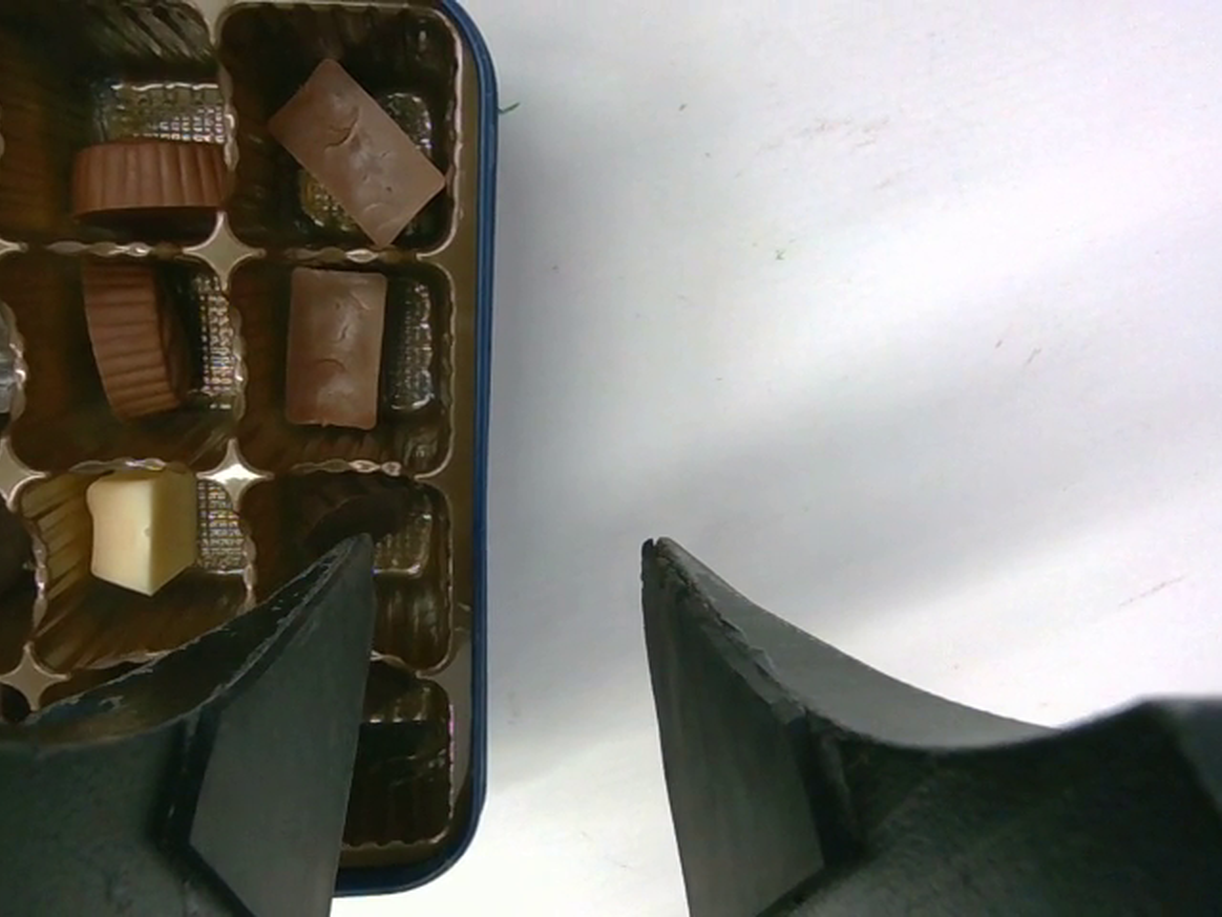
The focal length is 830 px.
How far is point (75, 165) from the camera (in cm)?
16.7
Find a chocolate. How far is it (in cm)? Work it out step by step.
Location: (337, 132)
Opposite edges: (298, 90), (415, 214)
Apparent span = sqrt((415 - 298)**2 + (214 - 90)**2) = 170 px
True span ~ 3.4 cm
Distance = focal length * true span / apparent span = 830 * 3.4 / 170 = 16.6 cm
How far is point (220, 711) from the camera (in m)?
0.07
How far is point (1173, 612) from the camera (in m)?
0.25
